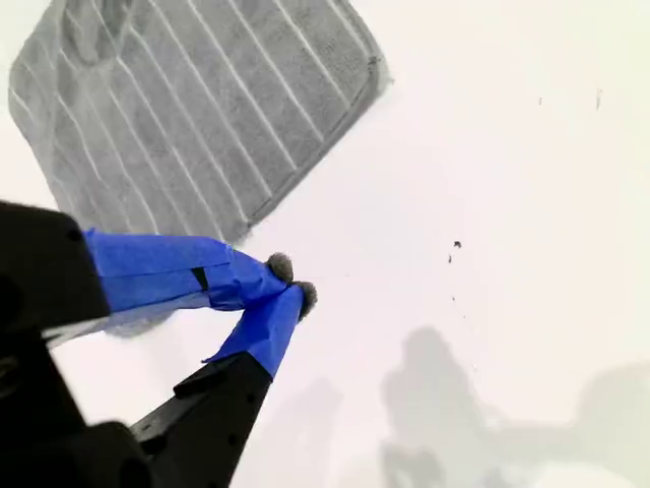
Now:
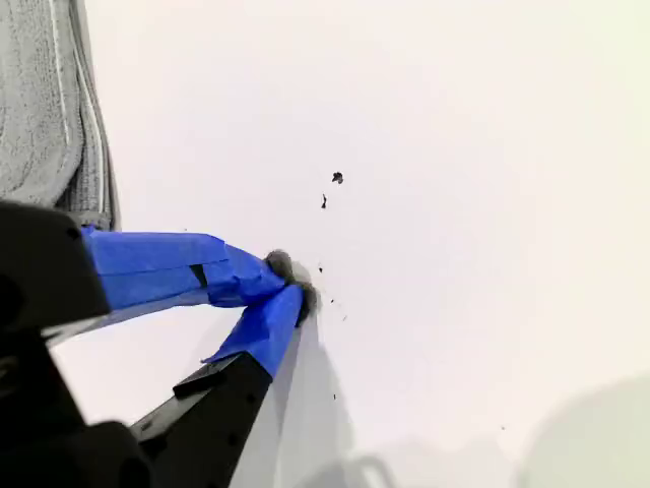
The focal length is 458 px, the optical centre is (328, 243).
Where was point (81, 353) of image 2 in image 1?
[304, 381]
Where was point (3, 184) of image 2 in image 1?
hidden
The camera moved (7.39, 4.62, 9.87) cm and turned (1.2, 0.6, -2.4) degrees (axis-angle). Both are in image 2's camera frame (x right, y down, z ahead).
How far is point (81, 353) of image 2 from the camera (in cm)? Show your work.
In image 1: (304, 381)
Lens distortion: small
Without the rotation = (304, 381) rotated by (-1.2, -0.6, 2.4) degrees = (293, 390)
Shift in x = 293 - 81 = 212 px
Pixels from centre = 293 - 328 = -35 px
Depth = (focal length * move right - pixels from centre * move ahead) / shift = (458 * 7.39 - (-35) * 9.87) / 212 = (3384.62 - (-345.45)) / 212 = 3730.07 / 212 = 17.6 cm
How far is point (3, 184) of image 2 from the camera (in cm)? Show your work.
In image 1: hidden, so can't triangulate
Depth ≈ 20.9 cm
